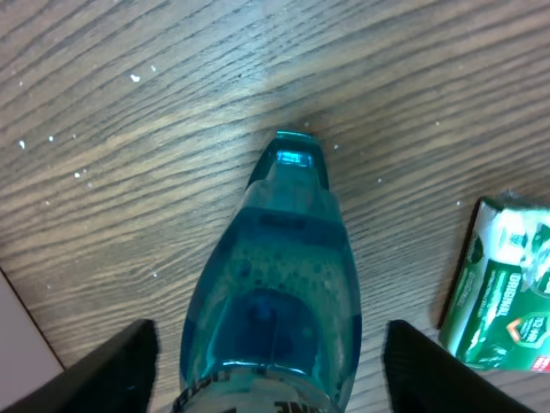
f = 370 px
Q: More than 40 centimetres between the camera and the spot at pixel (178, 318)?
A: no
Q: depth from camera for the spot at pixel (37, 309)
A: 23.2 centimetres
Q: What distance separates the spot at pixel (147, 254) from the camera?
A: 21.5 centimetres
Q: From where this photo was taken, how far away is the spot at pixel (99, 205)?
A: 20.7 centimetres
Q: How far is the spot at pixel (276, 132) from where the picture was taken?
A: 19.0 centimetres
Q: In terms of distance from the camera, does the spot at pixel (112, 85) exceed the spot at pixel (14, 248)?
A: no
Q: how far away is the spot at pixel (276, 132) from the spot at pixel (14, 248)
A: 17.3 centimetres
